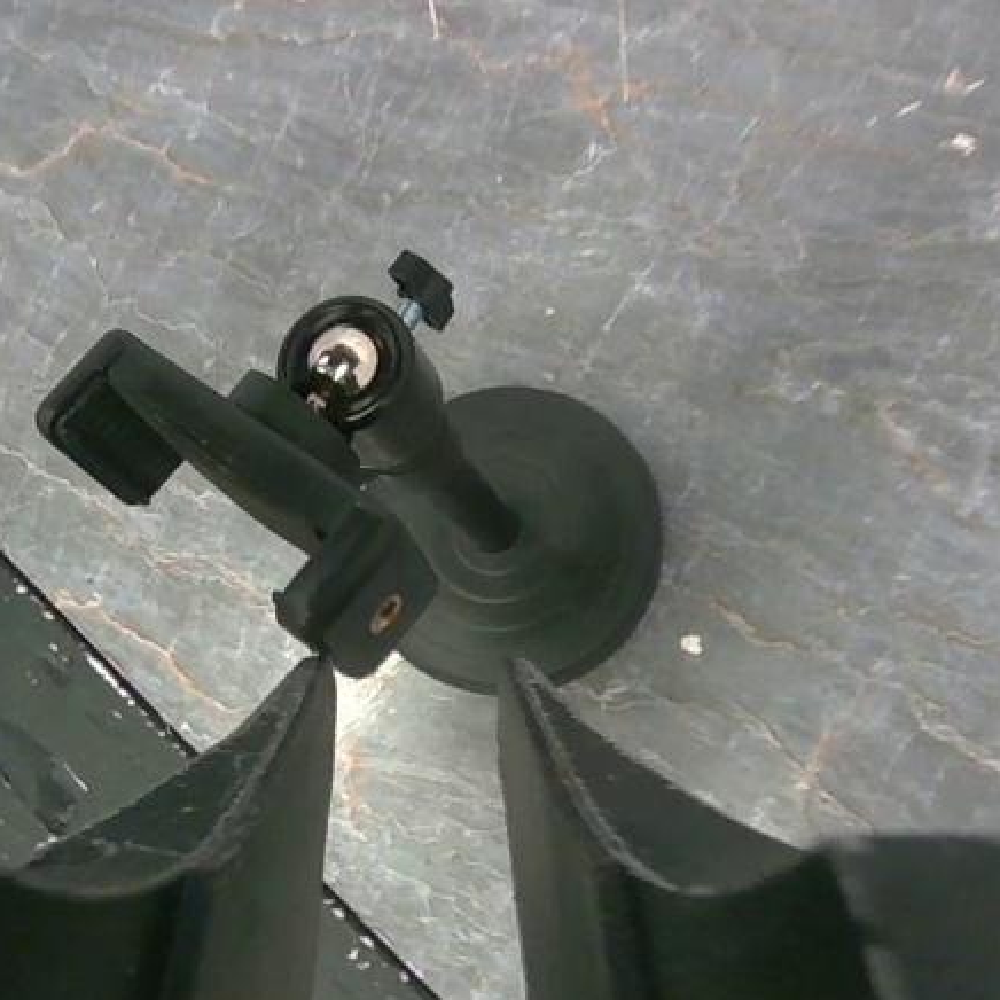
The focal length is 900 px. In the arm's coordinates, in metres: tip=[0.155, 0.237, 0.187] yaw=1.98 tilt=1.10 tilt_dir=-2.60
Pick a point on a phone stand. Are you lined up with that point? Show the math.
Phone stand: pixel (537, 576)
Spot straight below the gripper: (554, 715)
Offset right in the image: about -0.003 m
Offset up in the image: about 0.047 m
Image right, in the arm's axes = (cos(yaw), sin(yaw)) = (cos(1.98), sin(1.98)) = (-0.398, 0.917)
Image up, in the arm's axes = (-sin(yaw), cos(yaw)) = (-0.917, -0.398)
Move = offset right * image right + offset up * image up = -0.003 * (-0.398, 0.917) + 0.047 * (-0.917, -0.398) = (-0.042, -0.021) m
New position = tip + move = (0.155, 0.237) + (-0.042, -0.021) = (0.113, 0.216) m
Distance to move = sqrt((-0.042)^2 + (-0.021)^2) = 0.047 m
Lined up (within 0.02 m)? 0.047 >= 0.02, so no
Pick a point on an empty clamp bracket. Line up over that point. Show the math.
Empty clamp bracket: pixel (239, 471)
Spot straight below the gripper: (554, 715)
Offset right in the image: about -0.031 m
Offset up in the image: about 0.036 m
Image right, in the arm's axes = (cos(yaw), sin(yaw)) = (cos(1.98), sin(1.98)) = (-0.398, 0.917)
Image up, in the arm's axes = (-sin(yaw), cos(yaw)) = (-0.917, -0.398)
Move = offset right * image right + offset up * image up = -0.031 * (-0.398, 0.917) + 0.036 * (-0.917, -0.398) = (-0.021, -0.043) m
New position = tip + move = (0.155, 0.237) + (-0.021, -0.043) = (0.134, 0.194) m
Distance to move = sqrt((-0.021)^2 + (-0.043)^2) = 0.048 m
Already lined up (within 0.02 m)? 0.048 >= 0.02, so no
